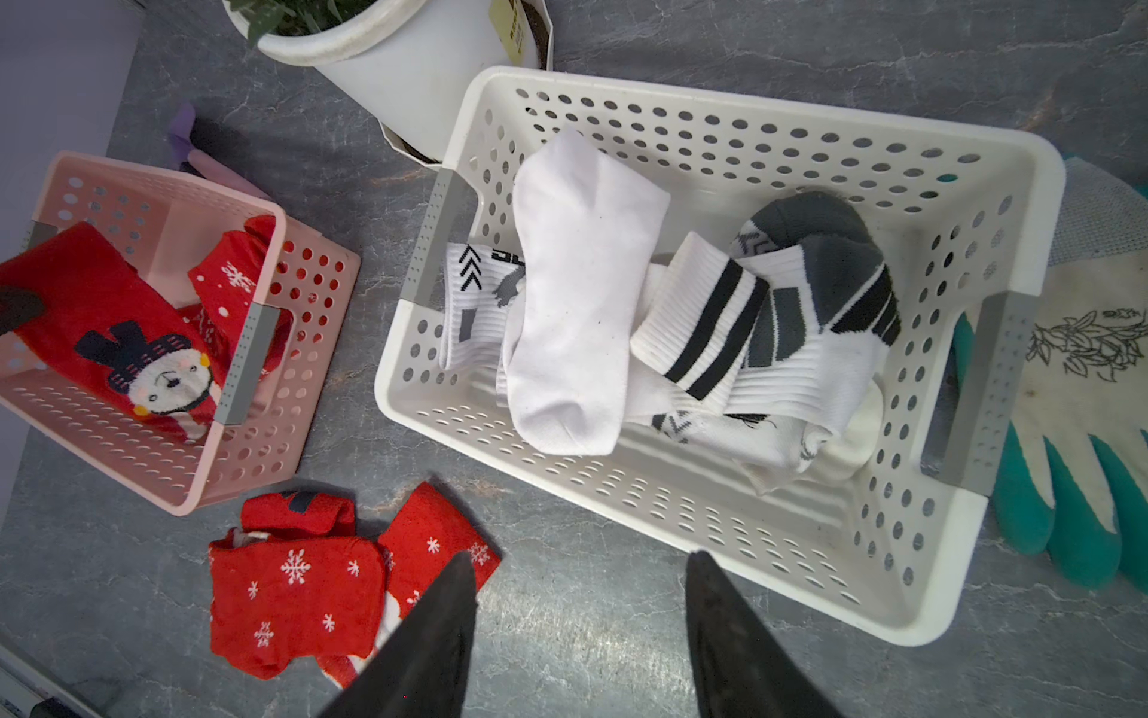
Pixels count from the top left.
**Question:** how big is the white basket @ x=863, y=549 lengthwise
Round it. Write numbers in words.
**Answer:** Twenty-nine centimetres.

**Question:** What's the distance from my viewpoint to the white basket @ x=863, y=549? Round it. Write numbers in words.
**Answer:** Twenty-one centimetres.

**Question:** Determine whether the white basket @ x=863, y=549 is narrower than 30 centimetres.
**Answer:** Yes.

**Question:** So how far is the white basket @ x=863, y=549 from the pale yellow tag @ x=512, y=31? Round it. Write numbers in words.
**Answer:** Thirty-six centimetres.

